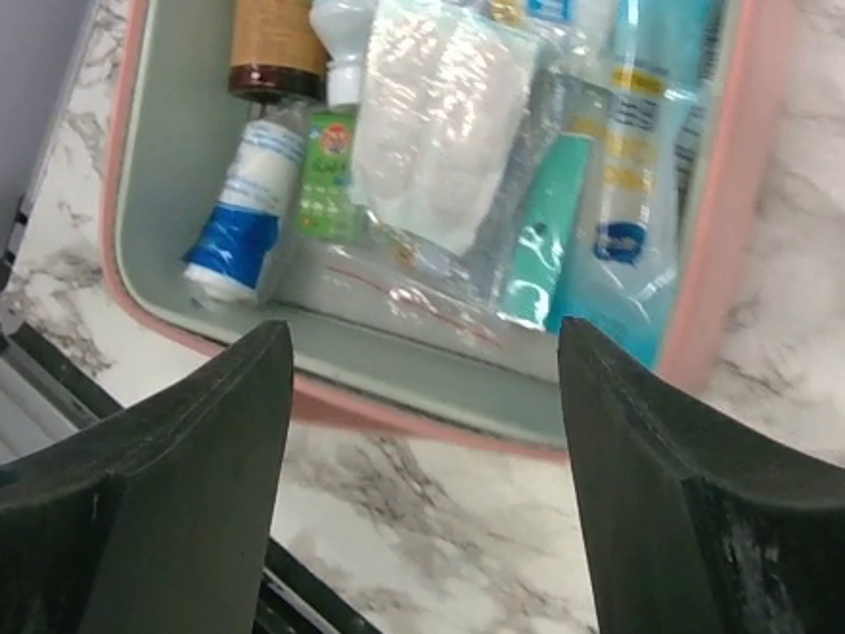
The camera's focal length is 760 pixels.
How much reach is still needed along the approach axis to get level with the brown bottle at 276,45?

About 20.2 cm

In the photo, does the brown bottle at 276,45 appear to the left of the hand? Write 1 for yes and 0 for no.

1

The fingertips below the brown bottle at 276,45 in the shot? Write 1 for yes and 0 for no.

1

